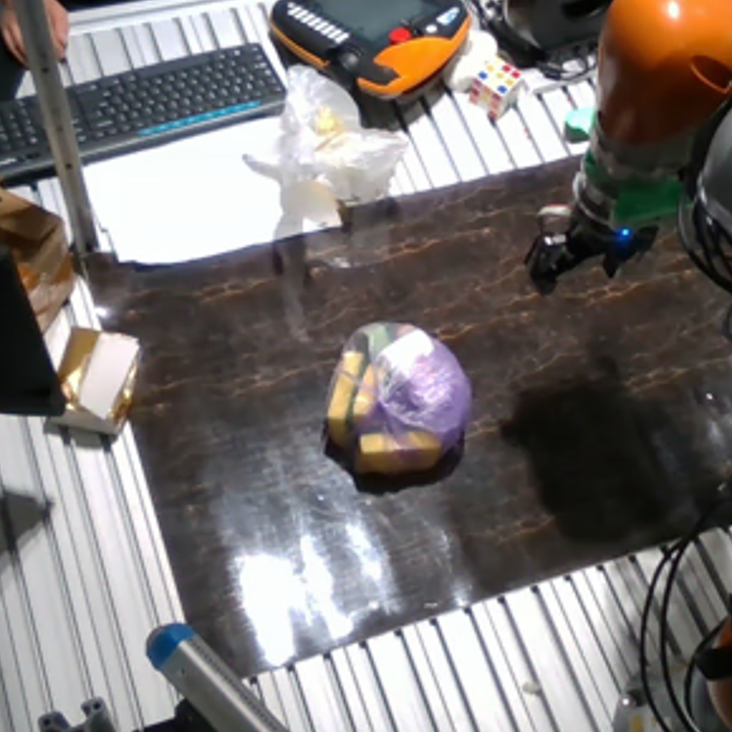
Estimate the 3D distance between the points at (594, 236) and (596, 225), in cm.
1.6
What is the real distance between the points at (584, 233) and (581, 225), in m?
0.010
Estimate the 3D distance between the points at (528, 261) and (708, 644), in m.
0.481
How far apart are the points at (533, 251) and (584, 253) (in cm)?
5.5
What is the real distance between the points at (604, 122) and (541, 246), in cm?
19.9
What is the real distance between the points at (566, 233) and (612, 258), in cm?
11.4
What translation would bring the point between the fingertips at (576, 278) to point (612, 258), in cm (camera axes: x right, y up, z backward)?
4.1, 2.3, 0.3
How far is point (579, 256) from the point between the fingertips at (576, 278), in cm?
8.6
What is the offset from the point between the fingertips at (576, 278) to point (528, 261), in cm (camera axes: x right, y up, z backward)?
-6.3, 1.2, 6.2
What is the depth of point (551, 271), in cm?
128.2
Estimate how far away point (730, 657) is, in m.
0.973
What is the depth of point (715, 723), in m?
0.998
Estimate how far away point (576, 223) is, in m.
1.224
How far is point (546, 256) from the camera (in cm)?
124.4
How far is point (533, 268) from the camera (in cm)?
127.8
